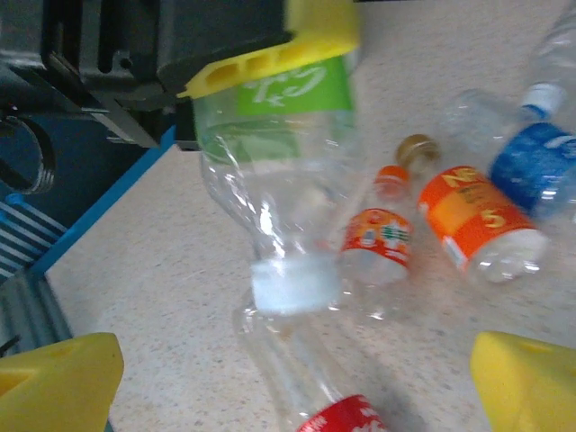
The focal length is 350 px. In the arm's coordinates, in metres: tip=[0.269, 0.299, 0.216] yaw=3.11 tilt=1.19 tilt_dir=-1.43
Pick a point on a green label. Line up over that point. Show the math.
Green label: pixel (301, 91)
Spot straight below the gripper: below the picture
Error right in the picture ≈ 0.015 m
Error up in the picture ≈ 0.073 m
Picture right, in the arm's axes = (cos(yaw), sin(yaw)) = (cos(3.11), sin(3.11)) = (-1.000, 0.032)
Picture up, in the arm's axes = (-sin(yaw), cos(yaw)) = (-0.032, -1.000)
Move = error right * picture right + error up * picture up = 0.015 * (-1.000, 0.032) + 0.073 * (-0.032, -1.000) = (-0.017, -0.073) m
Target = tip + move = (0.269, 0.299) + (-0.017, -0.073) = (0.252, 0.226) m
Length of the move = sqrt((-0.017)^2 + (-0.073)^2) = 0.075 m
Lined up already (within 0.02 m)? 0.075 >= 0.02, so no
